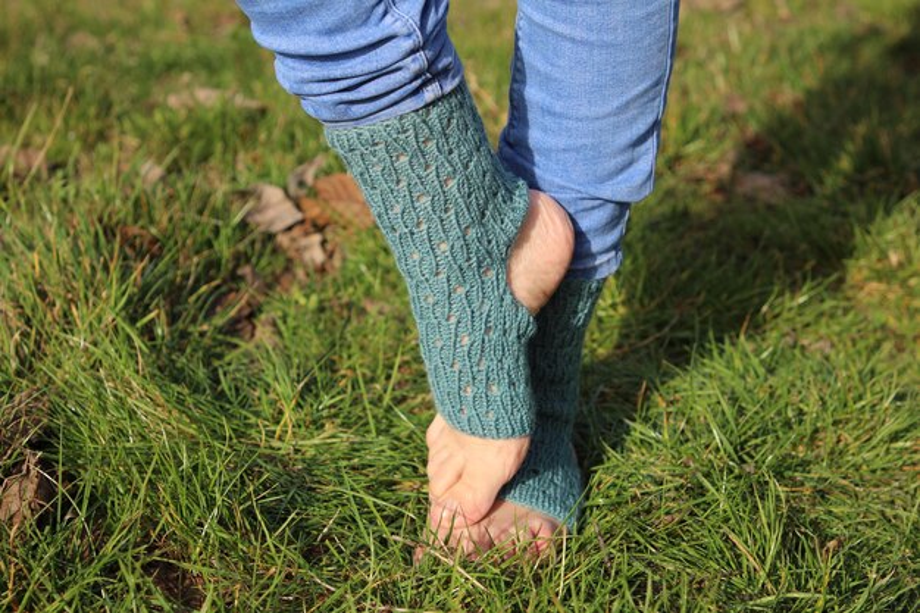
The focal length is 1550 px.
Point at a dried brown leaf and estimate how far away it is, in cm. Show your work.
Pixel: (344, 200)
Endpoints: (324, 177), (369, 227)
Span in pixels = sqrt((369 - 324)^2 + (227 - 177)^2) = 67 px
Actual span ≈ 5.5 cm
Depth = focal length * actual span / span in pixels = 1550 * 5.5 / 67 = 127.2 cm
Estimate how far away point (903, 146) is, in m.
1.371
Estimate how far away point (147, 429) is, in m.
0.965
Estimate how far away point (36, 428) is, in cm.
94.7
